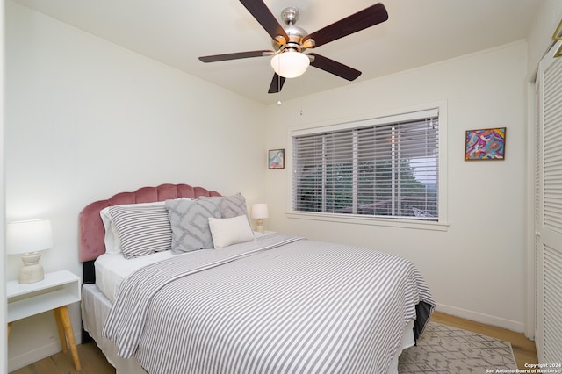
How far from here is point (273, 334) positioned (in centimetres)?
95

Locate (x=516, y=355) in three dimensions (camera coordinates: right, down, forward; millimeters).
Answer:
(1786, 1273, 1956)

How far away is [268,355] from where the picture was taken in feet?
2.90

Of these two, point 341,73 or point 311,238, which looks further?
point 311,238

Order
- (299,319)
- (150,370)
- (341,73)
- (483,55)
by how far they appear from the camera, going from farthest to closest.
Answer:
1. (483,55)
2. (341,73)
3. (150,370)
4. (299,319)

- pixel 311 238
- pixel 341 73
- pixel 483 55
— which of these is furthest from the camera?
pixel 311 238

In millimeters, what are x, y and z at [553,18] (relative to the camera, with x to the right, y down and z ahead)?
(1631, -1006, 1545)

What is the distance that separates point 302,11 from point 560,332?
8.16ft

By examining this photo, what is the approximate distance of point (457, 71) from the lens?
8.39ft

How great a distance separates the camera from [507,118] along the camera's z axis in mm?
2326

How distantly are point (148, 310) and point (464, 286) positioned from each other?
110 inches

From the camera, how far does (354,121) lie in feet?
10.5

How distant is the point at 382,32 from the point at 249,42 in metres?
1.13

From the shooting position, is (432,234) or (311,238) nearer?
(432,234)

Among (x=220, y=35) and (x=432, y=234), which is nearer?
(x=220, y=35)

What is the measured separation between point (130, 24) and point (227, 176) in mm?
1863

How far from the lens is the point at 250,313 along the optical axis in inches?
42.6

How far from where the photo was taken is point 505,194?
7.70ft

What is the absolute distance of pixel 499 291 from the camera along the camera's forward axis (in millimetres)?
2377

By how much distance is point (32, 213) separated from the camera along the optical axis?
1.91m

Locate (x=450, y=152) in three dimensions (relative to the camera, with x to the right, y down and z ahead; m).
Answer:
(1.70, -0.35, 2.59)

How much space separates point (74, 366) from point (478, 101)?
3.99 metres

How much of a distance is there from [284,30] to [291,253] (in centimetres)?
156
